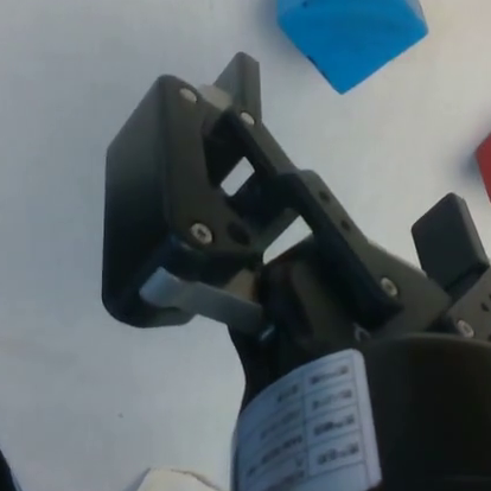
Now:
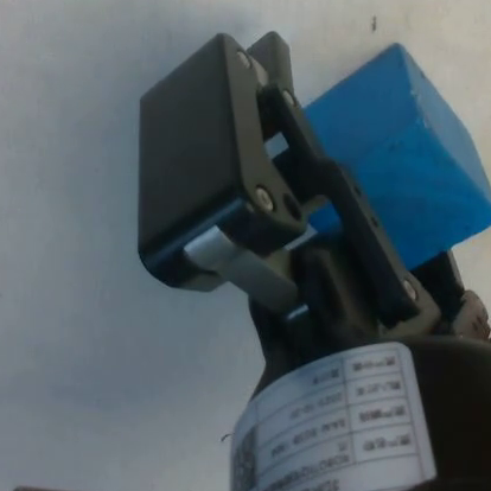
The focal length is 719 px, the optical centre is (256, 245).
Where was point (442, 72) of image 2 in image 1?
out of view
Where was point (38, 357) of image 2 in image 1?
[82, 195]
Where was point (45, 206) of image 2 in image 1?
[91, 55]
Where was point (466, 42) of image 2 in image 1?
out of view
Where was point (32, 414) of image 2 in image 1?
[76, 250]
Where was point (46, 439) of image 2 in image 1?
[87, 274]
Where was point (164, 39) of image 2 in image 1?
out of view
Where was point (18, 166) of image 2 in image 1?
[71, 20]
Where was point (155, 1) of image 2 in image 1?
out of view
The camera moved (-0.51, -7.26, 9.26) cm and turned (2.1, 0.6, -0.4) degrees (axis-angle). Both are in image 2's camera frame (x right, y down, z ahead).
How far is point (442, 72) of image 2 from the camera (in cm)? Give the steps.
Same point in image 1: out of view, so can't triangulate
Estimated depth ~ 25.3 cm
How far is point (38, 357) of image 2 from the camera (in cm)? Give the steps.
Same point in image 1: (82, 195)
Lens distortion: small
With the camera's turn undone = (82, 195) rotated by (-2.1, -0.6, 0.4) degrees = (75, 220)
Shift in y = 220 - 357 = -137 px
Pixels from centre = 220 - 245 = -25 px
Depth = (focal length * move down - pixels from centre * move ahead) / shift = (719 * (-7.26) - (-25) * 9.26) / (-137) = (-5219.94 - (-231.5)) / (-137) = -4988.44 / (-137) = 36.4 cm
